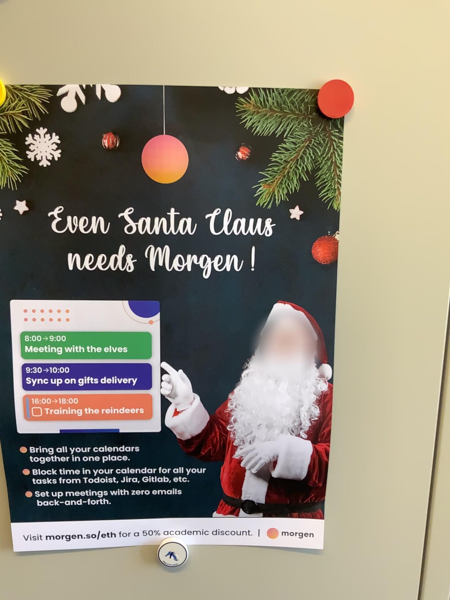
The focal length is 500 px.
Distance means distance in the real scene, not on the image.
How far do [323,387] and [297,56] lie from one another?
0.28m

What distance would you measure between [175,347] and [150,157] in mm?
162

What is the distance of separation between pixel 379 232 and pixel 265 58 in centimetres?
17

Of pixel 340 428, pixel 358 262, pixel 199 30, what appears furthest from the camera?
pixel 340 428

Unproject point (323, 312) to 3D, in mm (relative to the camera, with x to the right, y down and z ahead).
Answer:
(88, 16, 447)

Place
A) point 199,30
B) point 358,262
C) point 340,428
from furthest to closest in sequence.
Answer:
point 340,428 → point 358,262 → point 199,30

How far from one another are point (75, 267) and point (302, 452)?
10.4 inches

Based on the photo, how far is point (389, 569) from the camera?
1.65 ft

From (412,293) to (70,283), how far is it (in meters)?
0.30

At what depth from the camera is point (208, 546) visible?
49 centimetres

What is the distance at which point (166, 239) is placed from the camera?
0.42 meters

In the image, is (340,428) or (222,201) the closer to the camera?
(222,201)

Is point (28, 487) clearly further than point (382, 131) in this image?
Yes

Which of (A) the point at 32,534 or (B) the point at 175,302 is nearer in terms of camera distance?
(B) the point at 175,302

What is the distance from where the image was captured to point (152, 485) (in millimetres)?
473

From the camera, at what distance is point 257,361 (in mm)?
447

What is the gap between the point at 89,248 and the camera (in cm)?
43

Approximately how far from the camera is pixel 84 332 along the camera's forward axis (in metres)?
0.44

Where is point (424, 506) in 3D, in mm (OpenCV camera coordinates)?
(196, 208, 491)

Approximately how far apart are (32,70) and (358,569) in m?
0.55

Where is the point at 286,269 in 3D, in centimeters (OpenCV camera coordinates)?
(5, -2, 44)

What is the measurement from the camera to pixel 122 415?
1.47 ft

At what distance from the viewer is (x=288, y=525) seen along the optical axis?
49cm
